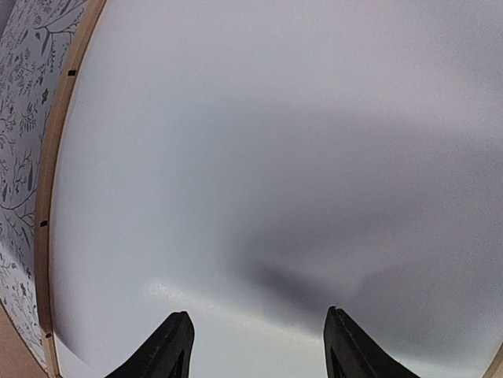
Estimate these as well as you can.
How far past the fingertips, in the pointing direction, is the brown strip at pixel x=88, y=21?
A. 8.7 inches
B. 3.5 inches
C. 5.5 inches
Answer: C
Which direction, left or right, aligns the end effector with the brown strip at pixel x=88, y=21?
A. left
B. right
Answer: A
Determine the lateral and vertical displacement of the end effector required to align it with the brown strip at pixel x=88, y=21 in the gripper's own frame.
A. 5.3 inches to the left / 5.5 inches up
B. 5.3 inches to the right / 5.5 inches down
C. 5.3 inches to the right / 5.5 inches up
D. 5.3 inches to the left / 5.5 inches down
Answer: A
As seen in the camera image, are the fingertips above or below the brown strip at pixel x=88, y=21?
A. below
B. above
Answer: A
